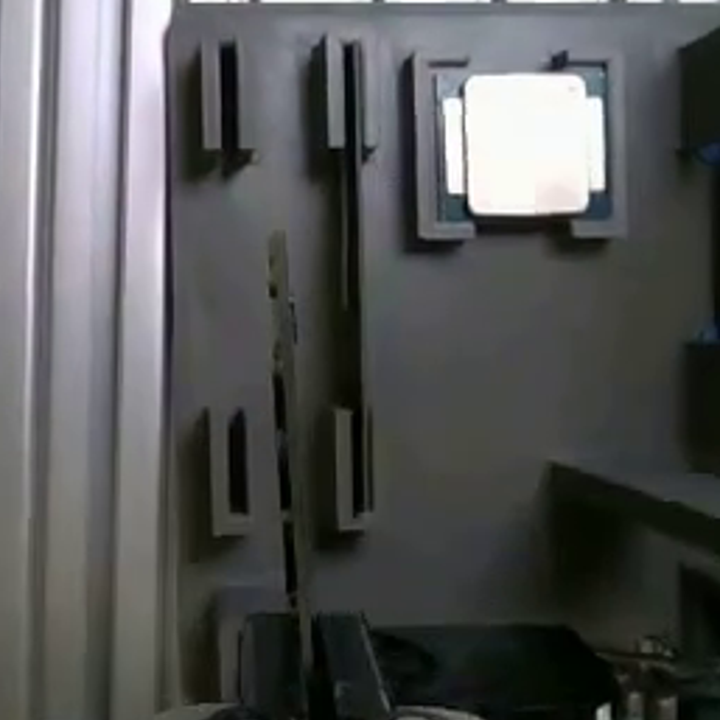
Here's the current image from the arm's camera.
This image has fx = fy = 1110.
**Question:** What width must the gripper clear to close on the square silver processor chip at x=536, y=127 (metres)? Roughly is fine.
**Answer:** Approx. 0.05 metres

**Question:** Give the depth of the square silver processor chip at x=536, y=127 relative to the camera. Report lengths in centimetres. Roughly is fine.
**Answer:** Approx. 33 centimetres

